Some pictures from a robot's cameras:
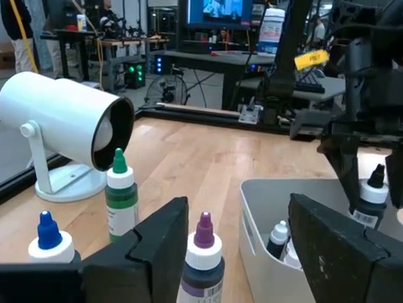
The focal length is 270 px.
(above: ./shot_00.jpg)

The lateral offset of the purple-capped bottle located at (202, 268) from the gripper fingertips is 0.016 m to the left.
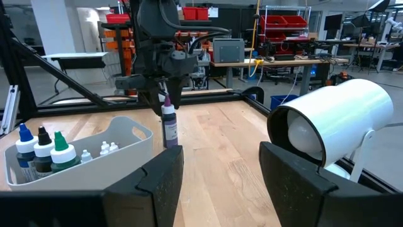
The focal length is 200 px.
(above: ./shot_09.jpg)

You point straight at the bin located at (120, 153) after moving 0.127 m to the left and 0.099 m down.
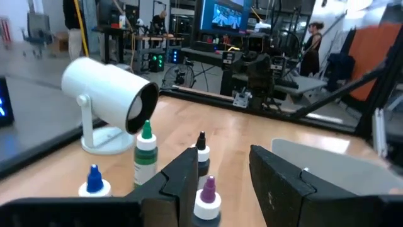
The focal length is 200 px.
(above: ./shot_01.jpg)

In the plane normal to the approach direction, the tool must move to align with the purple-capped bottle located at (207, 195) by 0.006 m to the left and 0.080 m down.
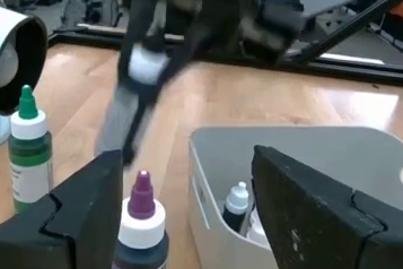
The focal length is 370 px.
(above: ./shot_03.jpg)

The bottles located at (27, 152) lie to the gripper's left.
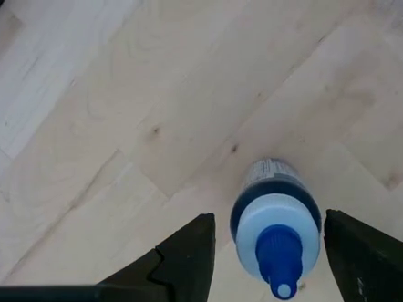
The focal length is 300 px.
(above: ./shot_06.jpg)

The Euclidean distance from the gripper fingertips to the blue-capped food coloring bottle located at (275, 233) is 0.021 m.
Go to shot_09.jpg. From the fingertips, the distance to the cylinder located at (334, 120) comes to 0.218 m.
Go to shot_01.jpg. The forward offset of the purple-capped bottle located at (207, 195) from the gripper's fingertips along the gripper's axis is 0.057 m.
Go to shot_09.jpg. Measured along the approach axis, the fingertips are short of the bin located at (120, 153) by 0.154 m.
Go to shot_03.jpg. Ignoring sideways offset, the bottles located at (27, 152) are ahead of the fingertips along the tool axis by 0.154 m.
